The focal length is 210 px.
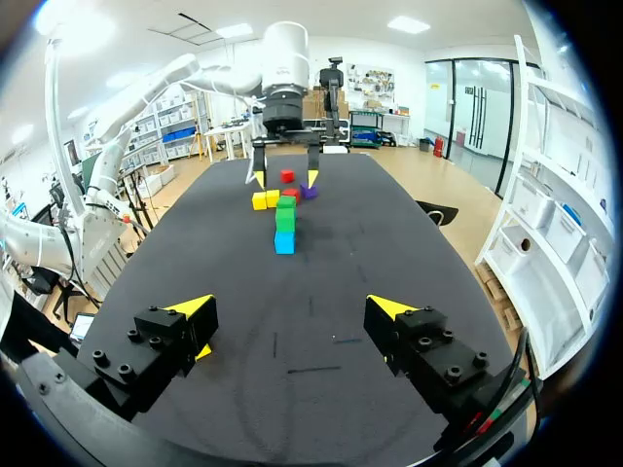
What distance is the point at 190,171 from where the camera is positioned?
10.266 ft

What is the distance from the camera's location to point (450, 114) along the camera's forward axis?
9.919 feet

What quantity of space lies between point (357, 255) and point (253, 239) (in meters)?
0.193

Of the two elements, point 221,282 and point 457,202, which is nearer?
point 221,282

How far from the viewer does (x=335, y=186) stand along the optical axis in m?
0.561

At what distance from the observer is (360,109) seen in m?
3.924

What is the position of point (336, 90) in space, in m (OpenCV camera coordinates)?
(0.483, -1.701, 2.151)

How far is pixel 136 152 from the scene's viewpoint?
7.440ft

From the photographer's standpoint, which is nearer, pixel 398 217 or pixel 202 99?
pixel 398 217

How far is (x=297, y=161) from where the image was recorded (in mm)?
763

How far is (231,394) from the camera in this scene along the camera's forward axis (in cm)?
15.9

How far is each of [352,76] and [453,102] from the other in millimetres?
2294

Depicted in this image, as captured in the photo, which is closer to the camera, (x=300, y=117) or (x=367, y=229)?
(x=300, y=117)

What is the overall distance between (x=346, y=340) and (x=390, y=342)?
0.170 m

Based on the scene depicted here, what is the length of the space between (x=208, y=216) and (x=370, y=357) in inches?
17.23

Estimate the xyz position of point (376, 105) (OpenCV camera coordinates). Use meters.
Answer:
(1.783, -2.751, 3.860)

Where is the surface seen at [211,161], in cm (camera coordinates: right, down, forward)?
(-111.2, -84.4, 240.6)

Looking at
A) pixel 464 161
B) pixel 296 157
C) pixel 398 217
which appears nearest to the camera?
pixel 398 217

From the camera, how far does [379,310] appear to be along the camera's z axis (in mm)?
87

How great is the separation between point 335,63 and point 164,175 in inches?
119.39

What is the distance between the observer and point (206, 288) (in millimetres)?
287

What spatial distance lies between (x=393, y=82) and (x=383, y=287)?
5.130 metres

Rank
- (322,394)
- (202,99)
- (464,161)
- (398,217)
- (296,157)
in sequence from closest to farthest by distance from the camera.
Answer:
(322,394) → (398,217) → (296,157) → (464,161) → (202,99)
